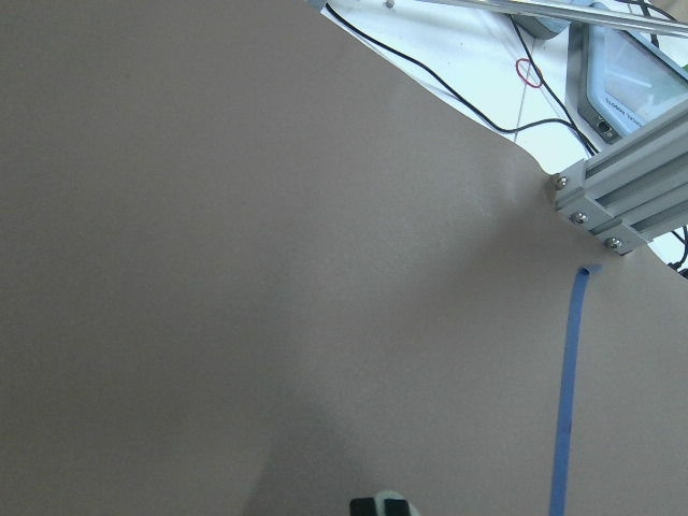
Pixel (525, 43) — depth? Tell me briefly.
60.5 centimetres.

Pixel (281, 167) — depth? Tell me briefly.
24.6 centimetres.

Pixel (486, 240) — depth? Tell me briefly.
29.4 centimetres.

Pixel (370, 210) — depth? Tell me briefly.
26.2 centimetres.

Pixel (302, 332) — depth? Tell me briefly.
21.9 centimetres.

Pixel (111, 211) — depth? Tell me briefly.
20.0 centimetres.

